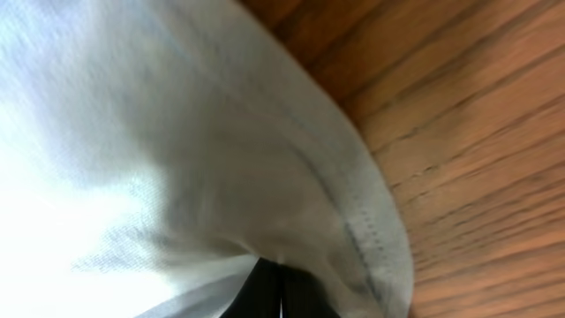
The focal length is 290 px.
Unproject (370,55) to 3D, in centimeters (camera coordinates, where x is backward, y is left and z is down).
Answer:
(-6.7, -2.1, -2.4)

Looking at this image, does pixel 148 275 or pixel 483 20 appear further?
pixel 148 275

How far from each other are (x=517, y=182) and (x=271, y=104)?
0.234 feet

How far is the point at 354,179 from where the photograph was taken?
79mm

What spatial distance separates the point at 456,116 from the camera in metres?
0.07

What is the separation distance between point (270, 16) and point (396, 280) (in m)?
0.09

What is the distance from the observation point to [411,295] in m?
0.10

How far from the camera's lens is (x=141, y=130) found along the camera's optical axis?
0.243 ft

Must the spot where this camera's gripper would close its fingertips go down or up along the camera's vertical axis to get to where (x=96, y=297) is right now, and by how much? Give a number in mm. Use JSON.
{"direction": "down", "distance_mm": 18}

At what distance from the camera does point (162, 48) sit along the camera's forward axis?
0.214 feet

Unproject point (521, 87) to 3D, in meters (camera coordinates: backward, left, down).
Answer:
(-0.067, -0.057, -0.017)

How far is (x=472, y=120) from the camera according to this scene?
72mm

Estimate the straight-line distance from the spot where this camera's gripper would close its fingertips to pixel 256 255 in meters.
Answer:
0.009

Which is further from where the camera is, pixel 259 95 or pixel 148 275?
pixel 148 275

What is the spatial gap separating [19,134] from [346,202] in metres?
0.09

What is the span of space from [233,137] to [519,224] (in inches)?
3.47

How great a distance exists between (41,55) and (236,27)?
4.7 centimetres

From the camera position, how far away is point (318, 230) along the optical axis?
85 millimetres

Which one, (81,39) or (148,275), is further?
(148,275)

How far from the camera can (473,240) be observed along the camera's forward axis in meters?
0.09

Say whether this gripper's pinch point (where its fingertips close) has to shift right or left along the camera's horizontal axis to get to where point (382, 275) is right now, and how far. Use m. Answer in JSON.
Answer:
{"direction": "right", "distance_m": 0.034}

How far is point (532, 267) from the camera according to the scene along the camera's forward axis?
9.2cm

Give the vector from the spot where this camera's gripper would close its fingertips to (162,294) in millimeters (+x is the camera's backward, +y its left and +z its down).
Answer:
(-11, 43, 16)

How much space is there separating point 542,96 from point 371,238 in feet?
0.18

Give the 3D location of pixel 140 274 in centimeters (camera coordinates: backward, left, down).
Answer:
(-10.0, 4.9, 4.1)
